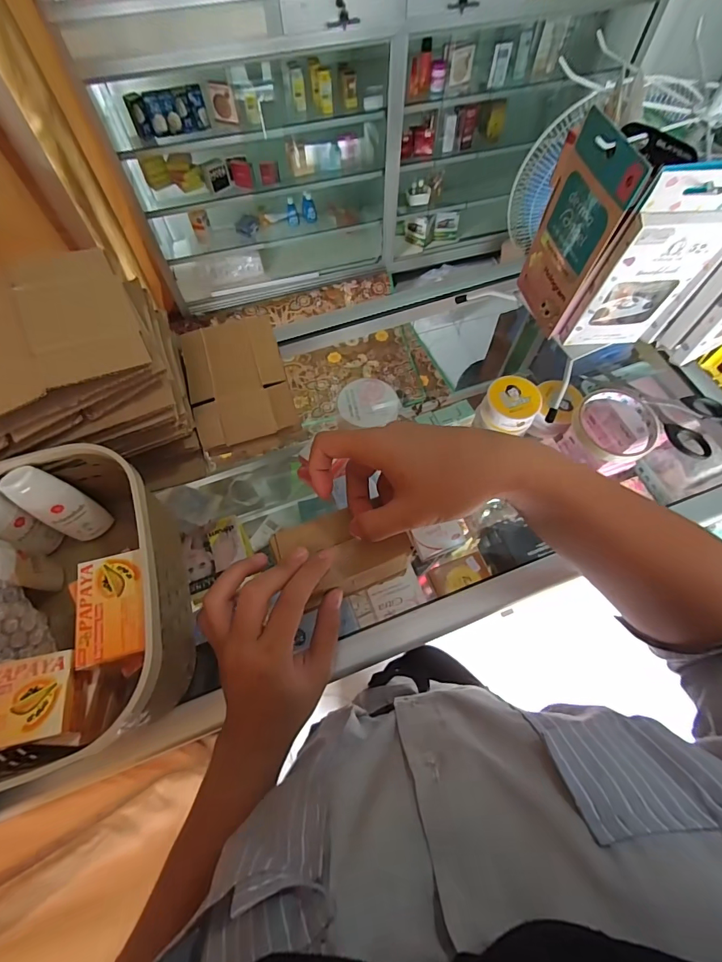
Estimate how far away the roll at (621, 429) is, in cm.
43.8
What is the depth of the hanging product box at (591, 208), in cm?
33.5
